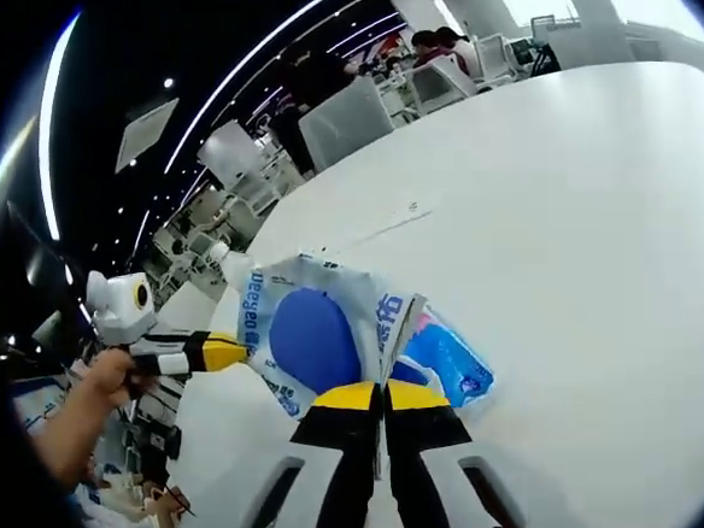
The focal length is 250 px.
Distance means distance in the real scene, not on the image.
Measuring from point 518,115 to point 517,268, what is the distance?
47.1 cm

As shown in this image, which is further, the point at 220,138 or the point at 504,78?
the point at 220,138

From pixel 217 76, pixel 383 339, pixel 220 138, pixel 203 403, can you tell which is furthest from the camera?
pixel 220 138

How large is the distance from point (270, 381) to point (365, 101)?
1043mm

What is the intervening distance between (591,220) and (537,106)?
0.444 metres

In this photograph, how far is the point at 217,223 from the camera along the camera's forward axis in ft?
12.986

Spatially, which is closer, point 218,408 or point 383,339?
point 383,339

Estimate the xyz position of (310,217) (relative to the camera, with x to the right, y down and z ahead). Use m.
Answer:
(-0.122, -0.134, 0.726)

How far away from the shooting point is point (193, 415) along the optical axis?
45.1 centimetres

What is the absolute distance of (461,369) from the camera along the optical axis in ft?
0.616

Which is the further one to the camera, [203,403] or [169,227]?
[169,227]

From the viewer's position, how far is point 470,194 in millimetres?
362

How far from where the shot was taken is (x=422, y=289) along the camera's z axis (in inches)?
11.97

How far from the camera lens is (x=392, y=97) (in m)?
2.549

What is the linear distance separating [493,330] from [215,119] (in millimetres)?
6253

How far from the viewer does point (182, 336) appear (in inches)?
8.94

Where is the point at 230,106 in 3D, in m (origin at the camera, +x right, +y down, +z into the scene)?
(-2.795, -3.484, 4.425)

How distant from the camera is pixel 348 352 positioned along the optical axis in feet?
0.496

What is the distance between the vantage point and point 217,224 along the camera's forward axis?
3.970 m

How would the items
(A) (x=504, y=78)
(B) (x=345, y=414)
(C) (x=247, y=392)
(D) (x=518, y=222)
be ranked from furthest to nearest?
(A) (x=504, y=78) → (C) (x=247, y=392) → (D) (x=518, y=222) → (B) (x=345, y=414)

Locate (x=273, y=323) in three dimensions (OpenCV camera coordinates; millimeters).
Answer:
(-74, 55, 226)

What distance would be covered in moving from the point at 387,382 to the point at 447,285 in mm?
199

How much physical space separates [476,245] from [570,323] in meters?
0.158
